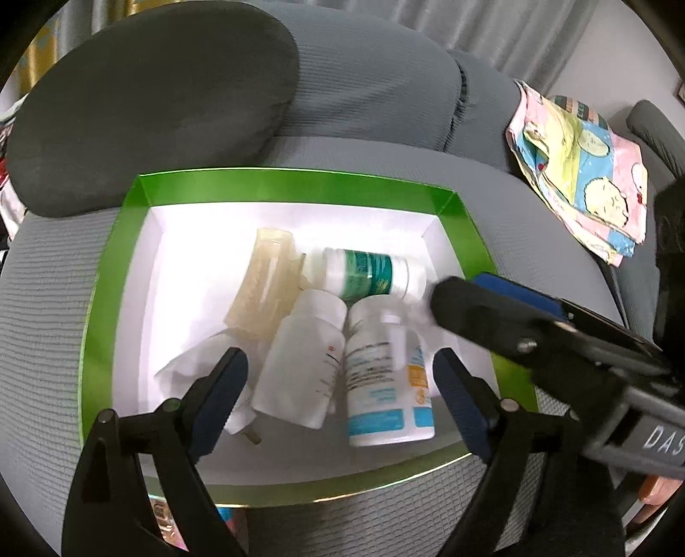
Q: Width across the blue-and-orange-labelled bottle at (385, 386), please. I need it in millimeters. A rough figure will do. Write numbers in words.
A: forty-seven millimetres
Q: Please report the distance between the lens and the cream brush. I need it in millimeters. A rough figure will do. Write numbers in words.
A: one hundred sixty-eight millimetres
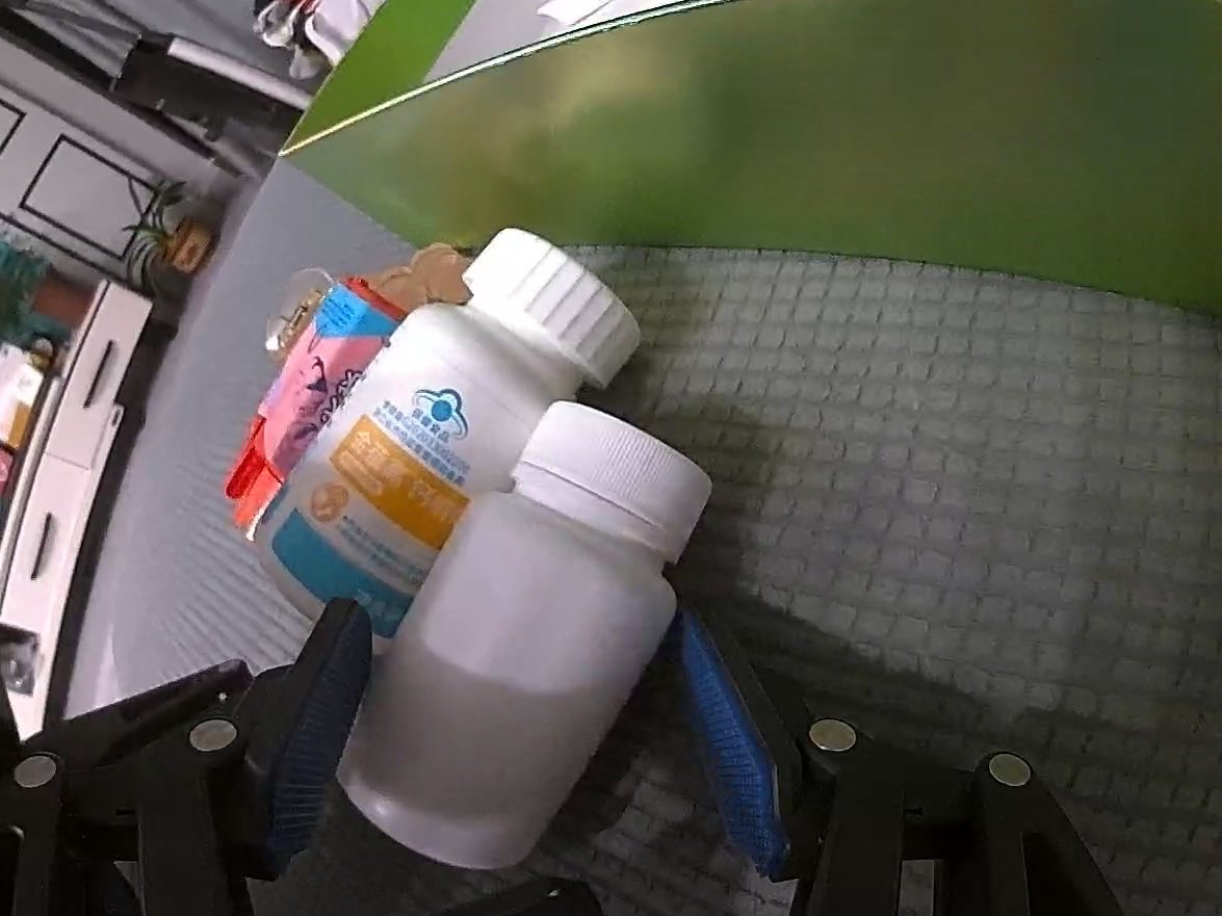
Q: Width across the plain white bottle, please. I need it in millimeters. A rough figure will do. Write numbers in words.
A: thirty-eight millimetres
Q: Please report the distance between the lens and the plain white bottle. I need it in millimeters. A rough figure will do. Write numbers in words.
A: ninety-one millimetres
